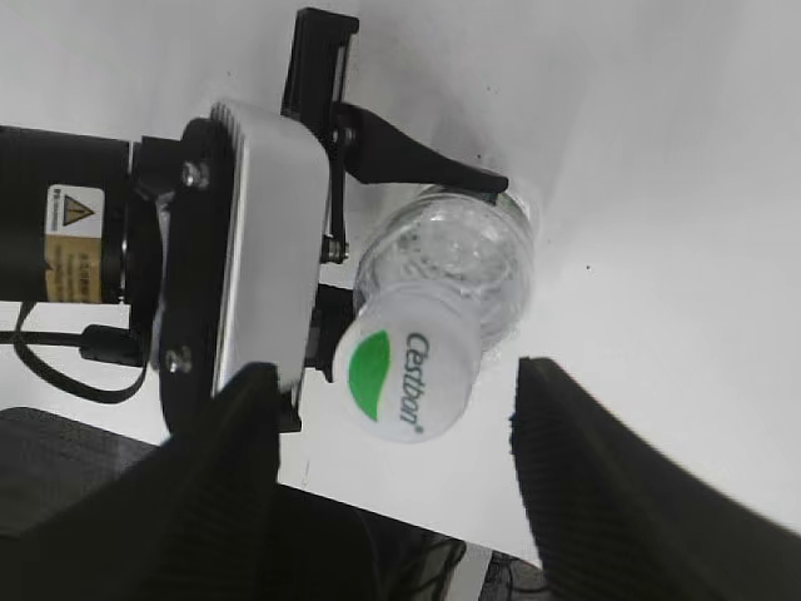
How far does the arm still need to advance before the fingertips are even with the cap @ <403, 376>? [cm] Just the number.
1.3
